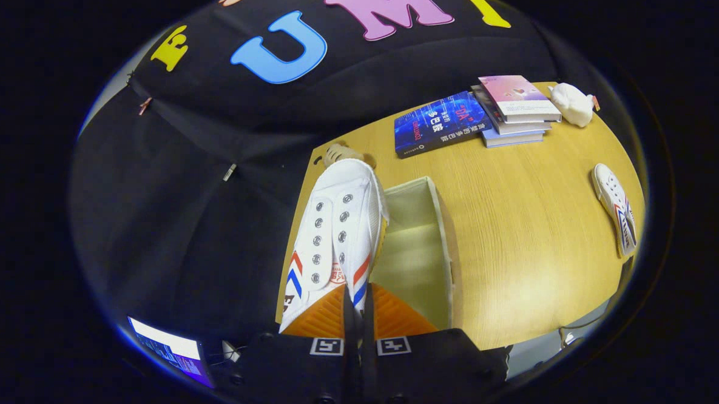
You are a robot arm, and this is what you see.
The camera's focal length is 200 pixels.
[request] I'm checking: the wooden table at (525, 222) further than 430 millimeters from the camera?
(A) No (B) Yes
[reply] (A)
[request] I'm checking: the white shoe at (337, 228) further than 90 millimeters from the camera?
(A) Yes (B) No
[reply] (A)
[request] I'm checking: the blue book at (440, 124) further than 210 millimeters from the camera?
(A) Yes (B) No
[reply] (A)
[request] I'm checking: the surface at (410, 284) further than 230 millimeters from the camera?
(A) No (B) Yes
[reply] (B)
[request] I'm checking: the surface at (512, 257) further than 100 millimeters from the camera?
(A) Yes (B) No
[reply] (A)
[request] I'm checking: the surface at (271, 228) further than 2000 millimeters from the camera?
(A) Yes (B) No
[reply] (B)
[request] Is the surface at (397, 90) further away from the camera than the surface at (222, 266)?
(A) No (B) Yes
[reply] (A)
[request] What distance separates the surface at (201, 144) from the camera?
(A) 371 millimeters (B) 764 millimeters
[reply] (B)
